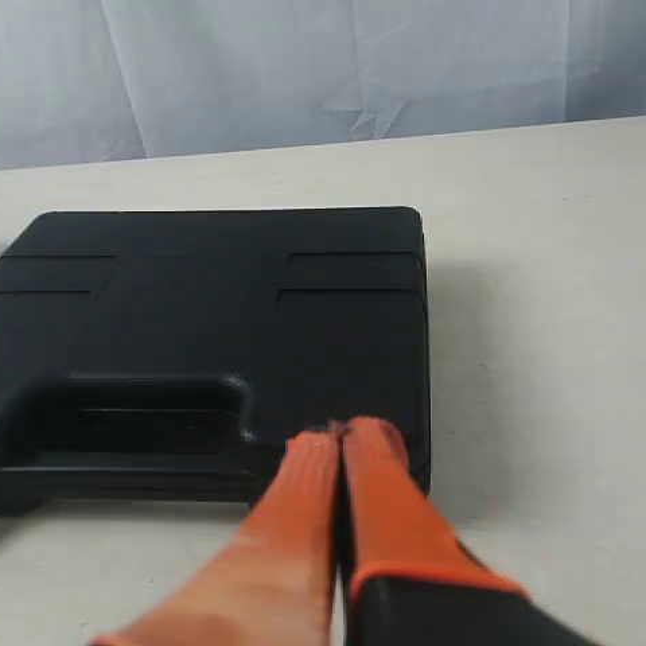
Prompt: If this image were split down the middle into two tiles, which tile would hold the handle cut-out, left or right?
Response: left

Prompt: If we cropped this photo down to only its left half, would the handle cut-out still be in it?
Response: yes

